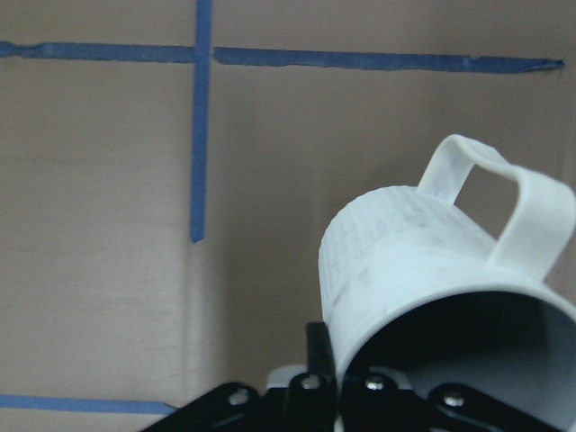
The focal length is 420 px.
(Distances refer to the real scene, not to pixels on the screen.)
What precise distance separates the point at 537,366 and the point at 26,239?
0.31 m

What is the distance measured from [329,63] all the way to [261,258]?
0.14 meters

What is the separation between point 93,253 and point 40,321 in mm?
64

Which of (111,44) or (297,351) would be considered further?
(297,351)

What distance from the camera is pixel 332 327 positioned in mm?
144

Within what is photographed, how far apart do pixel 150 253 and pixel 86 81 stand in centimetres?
12.1

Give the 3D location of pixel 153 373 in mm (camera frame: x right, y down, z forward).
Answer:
(-103, 114, 304)

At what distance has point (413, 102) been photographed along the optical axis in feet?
0.91

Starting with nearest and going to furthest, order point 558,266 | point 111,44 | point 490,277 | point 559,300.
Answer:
point 490,277 → point 559,300 → point 111,44 → point 558,266

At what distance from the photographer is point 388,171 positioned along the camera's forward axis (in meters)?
0.28

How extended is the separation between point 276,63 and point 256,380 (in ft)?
0.73

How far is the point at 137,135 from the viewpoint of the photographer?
0.28m

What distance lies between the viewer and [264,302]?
0.976 ft

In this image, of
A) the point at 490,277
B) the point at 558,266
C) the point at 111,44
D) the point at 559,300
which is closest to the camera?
the point at 490,277

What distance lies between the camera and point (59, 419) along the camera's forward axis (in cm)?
31.0

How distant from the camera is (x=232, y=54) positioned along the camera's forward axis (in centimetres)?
27.2

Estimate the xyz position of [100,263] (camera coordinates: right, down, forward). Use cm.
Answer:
(-13.6, 3.4, 29.3)

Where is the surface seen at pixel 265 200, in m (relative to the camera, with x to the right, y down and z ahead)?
(-0.020, -0.010, 0.287)

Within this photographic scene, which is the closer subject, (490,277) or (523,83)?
(490,277)

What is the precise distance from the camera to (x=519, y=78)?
0.902ft

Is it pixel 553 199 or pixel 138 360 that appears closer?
pixel 553 199

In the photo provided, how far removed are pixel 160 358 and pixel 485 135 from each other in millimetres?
274

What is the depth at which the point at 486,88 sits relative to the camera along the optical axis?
0.28 metres
